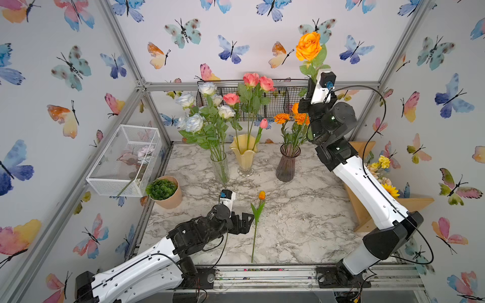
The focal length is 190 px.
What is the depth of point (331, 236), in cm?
86.3
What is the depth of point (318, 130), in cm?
52.6
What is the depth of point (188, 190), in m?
1.020
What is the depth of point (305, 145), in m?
1.223
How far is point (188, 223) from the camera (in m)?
0.560
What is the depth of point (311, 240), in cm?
85.4
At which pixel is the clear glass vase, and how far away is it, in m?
(220, 170), 0.978 m
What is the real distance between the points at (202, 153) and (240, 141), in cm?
33.4
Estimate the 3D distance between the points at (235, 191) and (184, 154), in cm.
41.9
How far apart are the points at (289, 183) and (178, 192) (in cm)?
57.0
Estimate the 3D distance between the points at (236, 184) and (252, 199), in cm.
13.1
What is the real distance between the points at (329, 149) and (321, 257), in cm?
53.9
